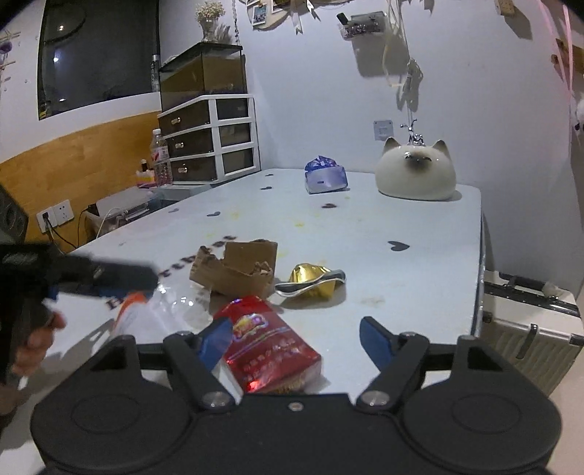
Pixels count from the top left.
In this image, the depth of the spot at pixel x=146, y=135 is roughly 41.6 in.
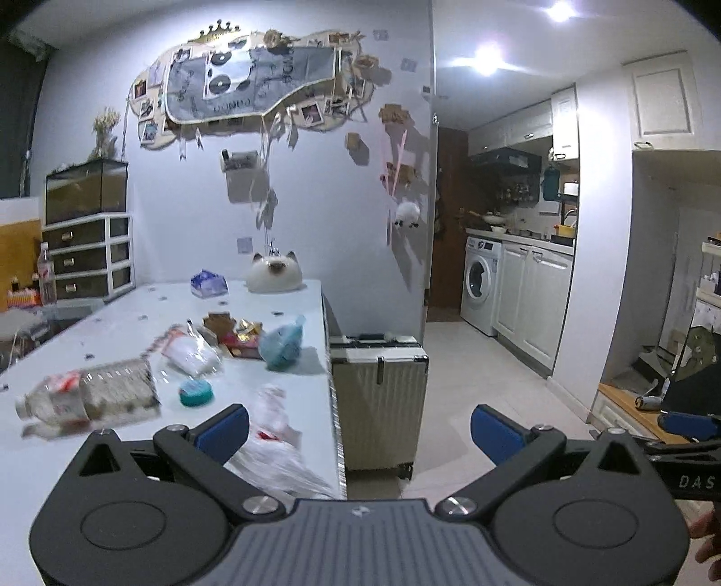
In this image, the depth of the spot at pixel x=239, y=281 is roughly 45.5 in.
